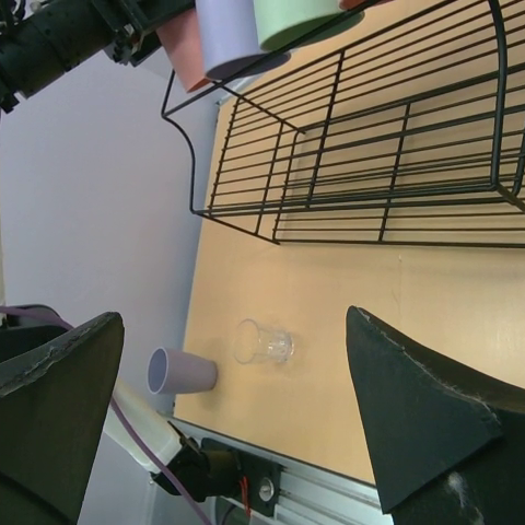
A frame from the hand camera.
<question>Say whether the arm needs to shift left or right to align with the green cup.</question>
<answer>Right</answer>
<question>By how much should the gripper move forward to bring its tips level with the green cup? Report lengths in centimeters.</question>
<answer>27.1 cm</answer>
